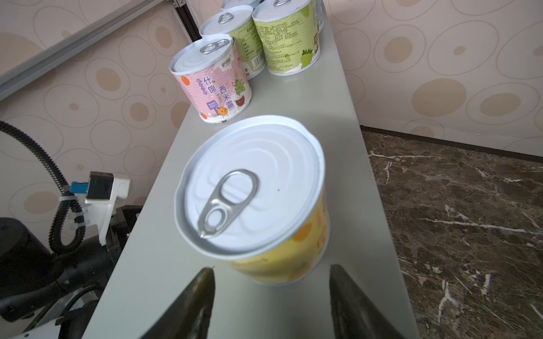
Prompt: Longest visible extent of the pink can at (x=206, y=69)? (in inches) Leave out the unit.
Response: 3.8

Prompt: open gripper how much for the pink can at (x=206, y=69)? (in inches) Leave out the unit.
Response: 2.7

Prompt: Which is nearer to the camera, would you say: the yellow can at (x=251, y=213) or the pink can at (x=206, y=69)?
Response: yellow can

